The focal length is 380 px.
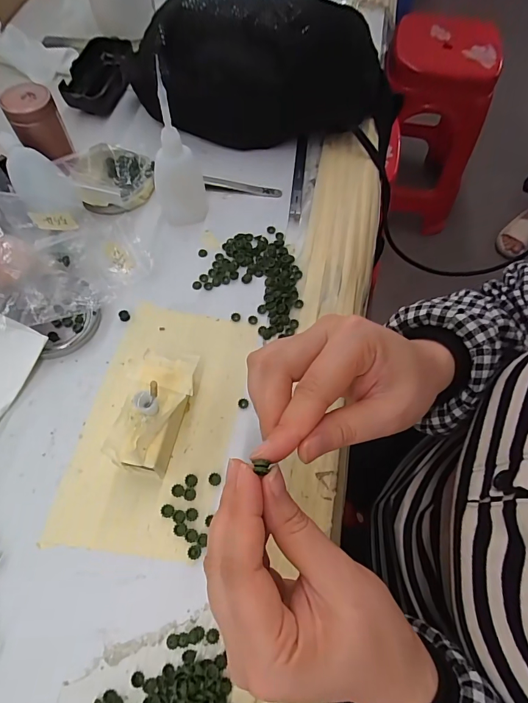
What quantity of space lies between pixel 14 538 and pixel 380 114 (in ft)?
1.743

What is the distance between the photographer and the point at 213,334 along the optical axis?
1.079 ft

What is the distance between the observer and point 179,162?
13.18 inches

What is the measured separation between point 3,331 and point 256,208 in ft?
0.836

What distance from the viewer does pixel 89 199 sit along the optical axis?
0.377 m

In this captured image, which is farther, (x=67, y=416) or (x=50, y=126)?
(x=50, y=126)

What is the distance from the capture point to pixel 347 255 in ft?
1.210

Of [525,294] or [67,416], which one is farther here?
[525,294]

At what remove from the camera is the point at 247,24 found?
1.305 feet

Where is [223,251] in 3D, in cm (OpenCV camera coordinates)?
(-3.9, -9.0, 37.1)

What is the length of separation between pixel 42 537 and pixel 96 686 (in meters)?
0.096

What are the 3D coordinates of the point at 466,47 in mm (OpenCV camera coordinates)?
(568, -839, 1180)

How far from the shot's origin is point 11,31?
52.1 cm

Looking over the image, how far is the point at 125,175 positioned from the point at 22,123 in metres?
0.094

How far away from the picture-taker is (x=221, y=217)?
39.7 cm

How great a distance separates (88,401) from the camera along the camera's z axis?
0.296 meters

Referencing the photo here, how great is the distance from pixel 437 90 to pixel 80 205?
1.153 m

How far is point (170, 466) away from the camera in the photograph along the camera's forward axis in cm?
27.2

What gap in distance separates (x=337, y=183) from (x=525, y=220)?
4.346ft

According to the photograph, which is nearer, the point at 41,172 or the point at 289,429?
the point at 289,429

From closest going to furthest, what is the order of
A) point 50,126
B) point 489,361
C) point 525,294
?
point 489,361 < point 525,294 < point 50,126

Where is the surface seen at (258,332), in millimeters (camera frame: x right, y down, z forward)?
(-5, -13, 330)

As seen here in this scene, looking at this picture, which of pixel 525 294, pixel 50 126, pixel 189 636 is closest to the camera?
pixel 189 636
